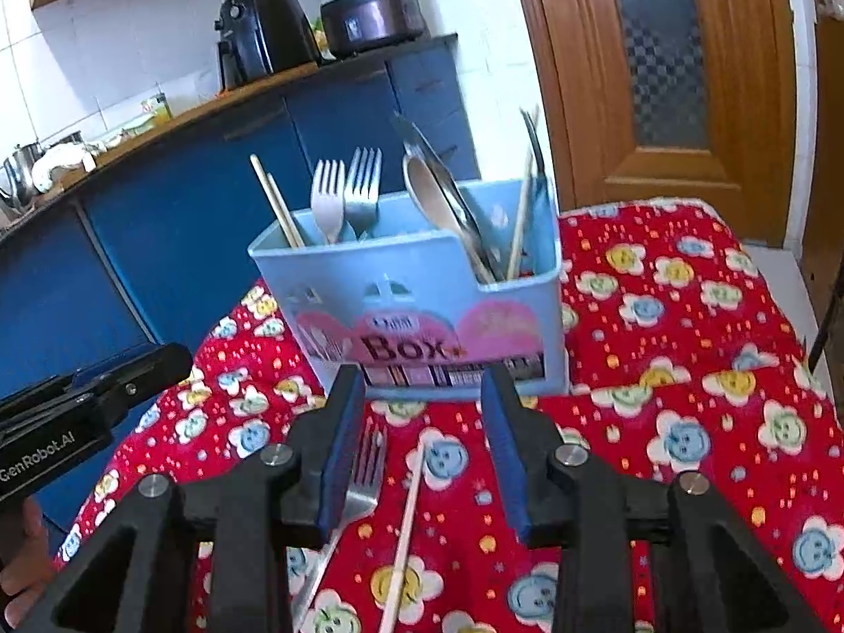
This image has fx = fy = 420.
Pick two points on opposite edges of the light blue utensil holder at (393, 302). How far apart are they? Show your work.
Physical size: about 14.2 cm
Edges: (401, 192), (413, 400)
Size in pixels = sqrt((413 - 401)^2 + (400 - 192)^2) = 208 px
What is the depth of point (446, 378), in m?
0.27
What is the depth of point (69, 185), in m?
0.43
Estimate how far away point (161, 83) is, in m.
0.96
